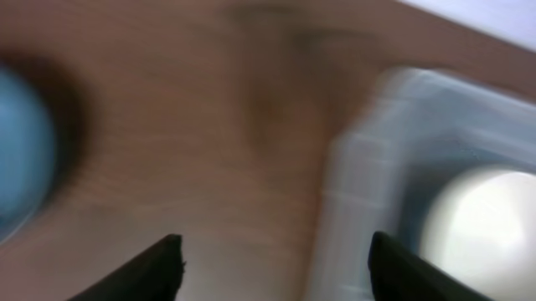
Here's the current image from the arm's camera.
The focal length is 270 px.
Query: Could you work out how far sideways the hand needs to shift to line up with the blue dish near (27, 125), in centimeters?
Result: Left: 24.7 cm.
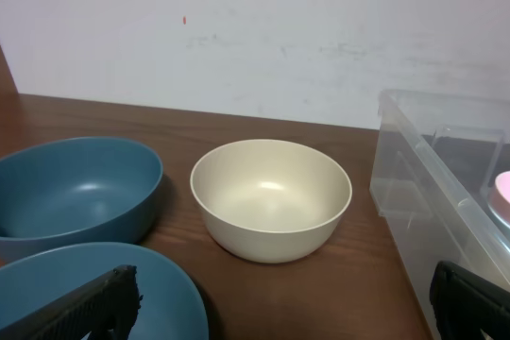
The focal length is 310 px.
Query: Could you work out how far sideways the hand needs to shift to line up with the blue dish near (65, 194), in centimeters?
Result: Left: 25.1 cm.
